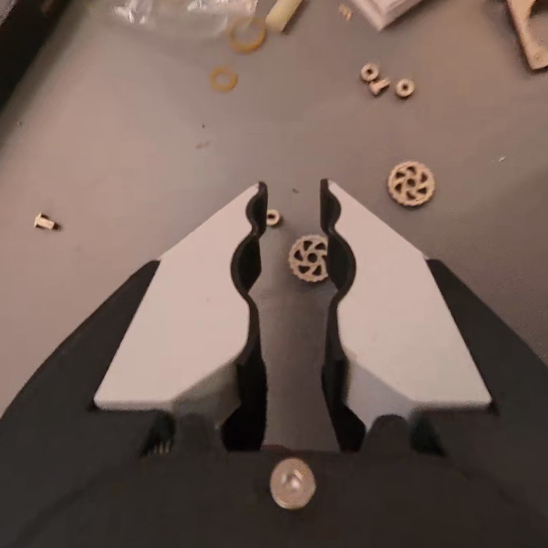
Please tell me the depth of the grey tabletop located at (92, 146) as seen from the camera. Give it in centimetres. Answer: The camera is 18.2cm from the grey tabletop located at (92, 146).
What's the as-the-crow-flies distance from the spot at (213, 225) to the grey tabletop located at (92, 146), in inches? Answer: About 4.5in, straight-line.
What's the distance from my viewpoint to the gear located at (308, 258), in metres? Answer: Its depth is about 0.173m.
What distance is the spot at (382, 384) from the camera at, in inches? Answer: About 2.7in from the camera.
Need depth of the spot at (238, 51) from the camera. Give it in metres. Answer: Its depth is about 0.179m.
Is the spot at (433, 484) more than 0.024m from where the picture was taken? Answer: yes
